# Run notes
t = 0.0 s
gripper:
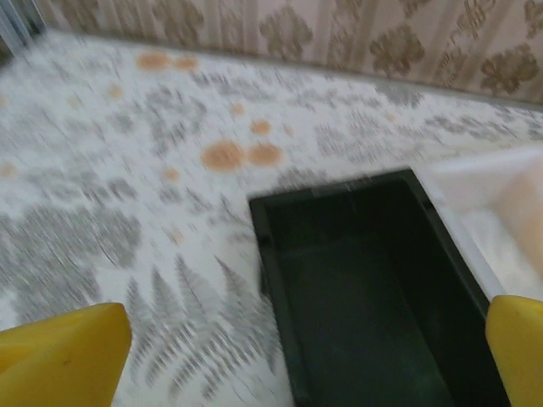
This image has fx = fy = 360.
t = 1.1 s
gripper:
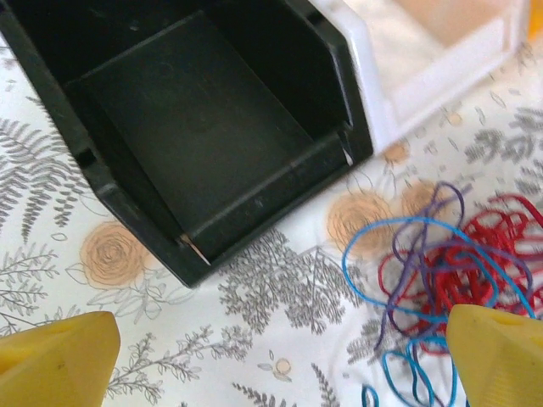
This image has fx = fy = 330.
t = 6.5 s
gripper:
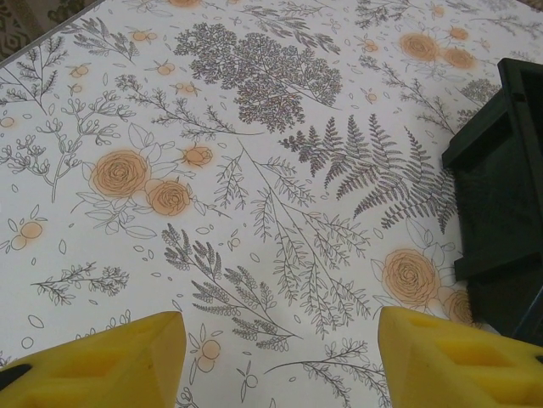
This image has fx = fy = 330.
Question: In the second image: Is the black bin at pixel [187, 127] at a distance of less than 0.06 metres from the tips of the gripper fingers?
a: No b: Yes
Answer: a

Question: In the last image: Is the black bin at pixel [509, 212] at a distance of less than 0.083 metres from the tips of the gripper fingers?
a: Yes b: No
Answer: b

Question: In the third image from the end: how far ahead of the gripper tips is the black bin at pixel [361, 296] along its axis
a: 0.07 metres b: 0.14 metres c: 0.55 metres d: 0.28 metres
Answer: b

